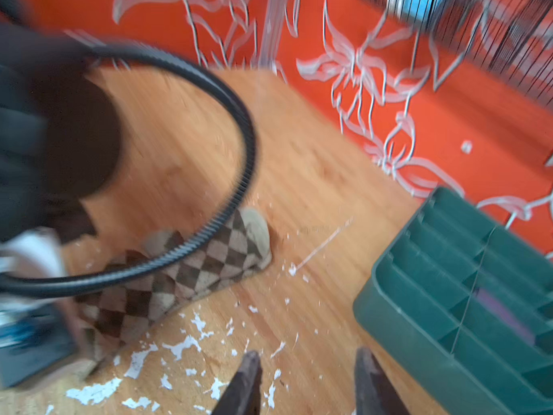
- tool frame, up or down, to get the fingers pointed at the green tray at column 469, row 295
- down
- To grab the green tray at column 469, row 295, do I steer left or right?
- right
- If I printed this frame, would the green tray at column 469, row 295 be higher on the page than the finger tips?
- yes
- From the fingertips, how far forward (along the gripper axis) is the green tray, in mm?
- 215 millimeters
